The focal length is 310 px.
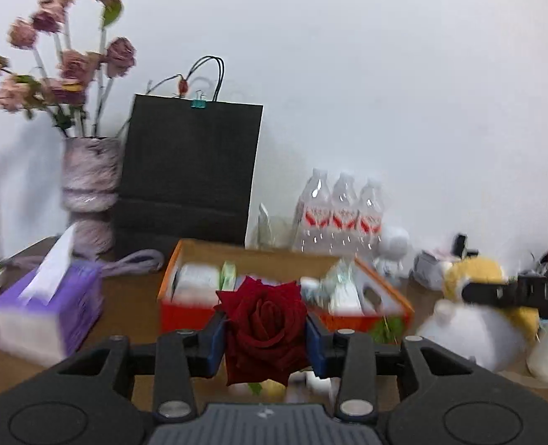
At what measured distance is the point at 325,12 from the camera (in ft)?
1.95

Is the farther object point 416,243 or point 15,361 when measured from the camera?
point 416,243

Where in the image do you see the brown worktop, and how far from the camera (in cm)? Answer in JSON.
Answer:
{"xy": [135, 296], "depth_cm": 43.3}

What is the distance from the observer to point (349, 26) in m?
0.61

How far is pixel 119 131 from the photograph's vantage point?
0.61 m

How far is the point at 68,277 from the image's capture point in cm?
29.9

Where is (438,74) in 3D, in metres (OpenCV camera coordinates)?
(0.416, -0.381, 0.645)

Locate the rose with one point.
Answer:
[265,329]

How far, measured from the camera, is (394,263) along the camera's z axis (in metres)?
0.68

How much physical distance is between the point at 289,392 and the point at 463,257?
0.67m

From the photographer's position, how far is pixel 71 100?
1.375ft

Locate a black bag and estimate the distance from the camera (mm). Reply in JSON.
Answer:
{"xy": [189, 171], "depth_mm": 542}

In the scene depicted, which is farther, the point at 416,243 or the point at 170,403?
the point at 416,243

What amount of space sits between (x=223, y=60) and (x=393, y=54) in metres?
0.40

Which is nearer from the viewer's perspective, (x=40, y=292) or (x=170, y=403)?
(x=170, y=403)

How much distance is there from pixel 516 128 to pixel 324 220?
68.8 centimetres

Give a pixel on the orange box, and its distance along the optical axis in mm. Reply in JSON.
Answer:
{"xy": [185, 315], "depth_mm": 316}

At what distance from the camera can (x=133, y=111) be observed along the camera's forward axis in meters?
0.51

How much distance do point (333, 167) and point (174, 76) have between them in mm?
389

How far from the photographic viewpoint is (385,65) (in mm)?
633

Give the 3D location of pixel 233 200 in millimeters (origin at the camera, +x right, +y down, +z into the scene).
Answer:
(-72, -40, 557)
